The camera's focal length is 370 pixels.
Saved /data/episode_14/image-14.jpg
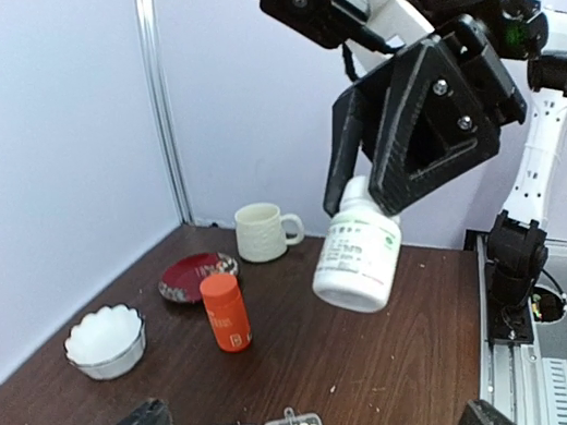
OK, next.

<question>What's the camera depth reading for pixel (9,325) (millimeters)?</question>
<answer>Approx. 515 mm.</answer>
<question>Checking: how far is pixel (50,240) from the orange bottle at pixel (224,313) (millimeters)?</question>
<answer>Approx. 409 mm.</answer>
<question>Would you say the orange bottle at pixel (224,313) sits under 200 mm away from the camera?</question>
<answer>No.</answer>
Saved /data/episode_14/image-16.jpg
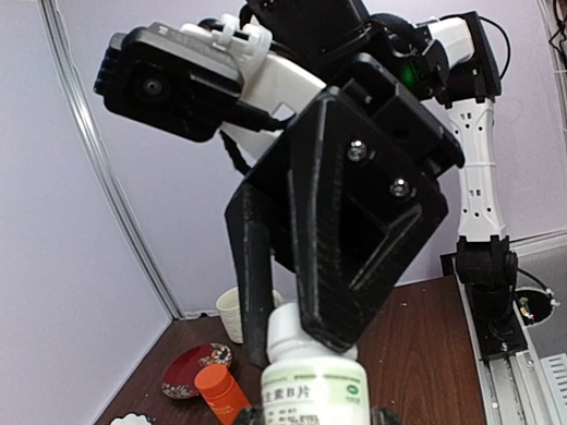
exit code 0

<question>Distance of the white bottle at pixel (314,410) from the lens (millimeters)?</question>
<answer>Approx. 76 mm.</answer>
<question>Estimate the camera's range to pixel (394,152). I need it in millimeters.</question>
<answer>Approx. 129 mm.</answer>
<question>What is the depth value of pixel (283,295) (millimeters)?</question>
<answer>Approx. 843 mm.</answer>
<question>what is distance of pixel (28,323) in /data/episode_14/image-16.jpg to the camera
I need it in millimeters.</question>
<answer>Approx. 580 mm.</answer>
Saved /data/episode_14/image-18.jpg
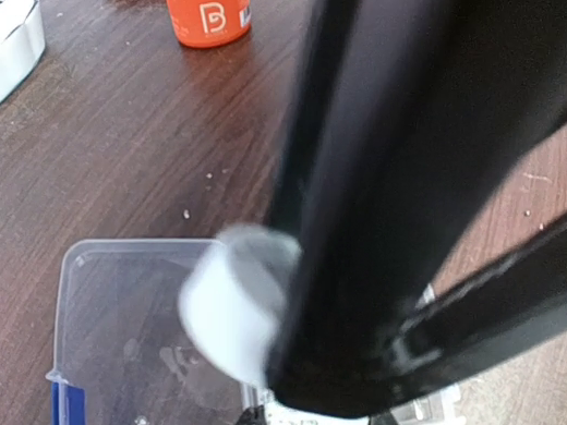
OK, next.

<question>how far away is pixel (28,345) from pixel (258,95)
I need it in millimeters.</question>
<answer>Approx. 171 mm.</answer>
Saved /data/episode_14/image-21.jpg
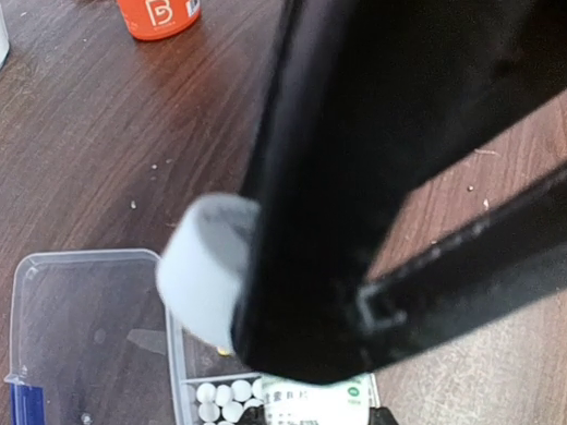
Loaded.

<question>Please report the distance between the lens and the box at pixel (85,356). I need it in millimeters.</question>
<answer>Approx. 134 mm.</answer>
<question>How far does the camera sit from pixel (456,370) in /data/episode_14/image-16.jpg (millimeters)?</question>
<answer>Approx. 439 mm.</answer>
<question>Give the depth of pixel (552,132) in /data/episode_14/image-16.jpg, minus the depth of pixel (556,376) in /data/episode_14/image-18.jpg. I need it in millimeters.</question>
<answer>446 mm.</answer>
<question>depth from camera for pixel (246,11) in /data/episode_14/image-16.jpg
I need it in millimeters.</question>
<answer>Approx. 198 mm.</answer>
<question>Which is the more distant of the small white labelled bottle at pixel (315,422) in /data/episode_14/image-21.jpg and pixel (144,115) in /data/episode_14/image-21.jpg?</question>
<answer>Pixel (144,115) in /data/episode_14/image-21.jpg.</answer>
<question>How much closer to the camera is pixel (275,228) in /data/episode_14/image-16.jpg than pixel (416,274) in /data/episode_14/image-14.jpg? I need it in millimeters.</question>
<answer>459 mm.</answer>
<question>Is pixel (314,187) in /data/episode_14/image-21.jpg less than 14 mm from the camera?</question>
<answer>No.</answer>
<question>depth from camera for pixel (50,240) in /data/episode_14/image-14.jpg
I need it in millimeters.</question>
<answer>Approx. 612 mm.</answer>
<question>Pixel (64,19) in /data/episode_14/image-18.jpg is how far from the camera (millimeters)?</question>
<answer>Approx. 274 mm.</answer>
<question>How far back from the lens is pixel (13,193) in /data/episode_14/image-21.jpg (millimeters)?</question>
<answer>Approx. 174 mm.</answer>
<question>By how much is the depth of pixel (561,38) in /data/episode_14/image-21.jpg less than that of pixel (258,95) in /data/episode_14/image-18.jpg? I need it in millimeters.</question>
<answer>151 mm.</answer>
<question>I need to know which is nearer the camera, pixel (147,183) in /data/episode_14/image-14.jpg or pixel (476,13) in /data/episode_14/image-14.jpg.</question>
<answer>Pixel (476,13) in /data/episode_14/image-14.jpg.</answer>
